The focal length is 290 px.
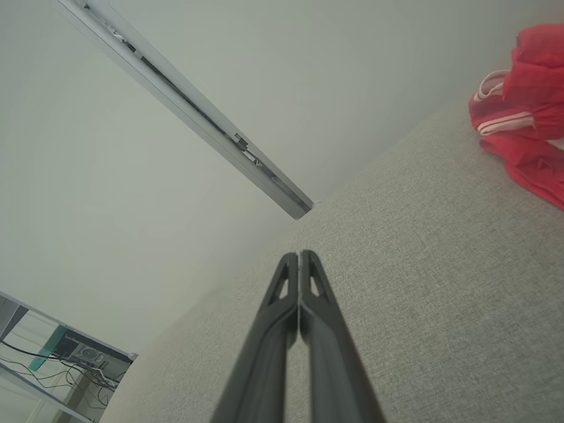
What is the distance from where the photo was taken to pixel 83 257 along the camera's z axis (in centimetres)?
89.1

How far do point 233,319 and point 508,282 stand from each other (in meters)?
0.31

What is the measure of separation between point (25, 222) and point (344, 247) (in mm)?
958

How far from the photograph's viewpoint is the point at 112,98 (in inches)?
25.81

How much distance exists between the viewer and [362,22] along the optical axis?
21.88 inches

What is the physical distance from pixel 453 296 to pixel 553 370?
0.200ft

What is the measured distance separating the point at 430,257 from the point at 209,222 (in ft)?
2.20

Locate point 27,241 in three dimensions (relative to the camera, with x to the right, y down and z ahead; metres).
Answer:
(-0.755, 0.088, 0.872)

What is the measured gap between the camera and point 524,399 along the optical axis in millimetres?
119

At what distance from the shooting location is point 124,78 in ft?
2.08

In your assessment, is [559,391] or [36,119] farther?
[36,119]

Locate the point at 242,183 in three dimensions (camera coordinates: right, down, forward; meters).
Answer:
(-0.098, -0.069, 0.735)

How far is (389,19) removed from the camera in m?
0.55

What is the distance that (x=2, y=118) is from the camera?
691mm

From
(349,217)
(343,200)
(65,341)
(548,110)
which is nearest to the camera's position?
(548,110)

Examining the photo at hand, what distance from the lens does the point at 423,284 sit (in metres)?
0.20

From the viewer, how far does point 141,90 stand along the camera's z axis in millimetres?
644

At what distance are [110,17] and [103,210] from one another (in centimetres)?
45.4

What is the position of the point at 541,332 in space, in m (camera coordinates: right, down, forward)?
(0.129, 0.060, 0.130)

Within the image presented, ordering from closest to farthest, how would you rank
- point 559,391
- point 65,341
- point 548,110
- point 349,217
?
point 559,391
point 548,110
point 349,217
point 65,341

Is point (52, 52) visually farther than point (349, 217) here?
Yes

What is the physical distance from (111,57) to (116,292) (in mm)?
707

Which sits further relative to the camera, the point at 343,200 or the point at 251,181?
the point at 251,181
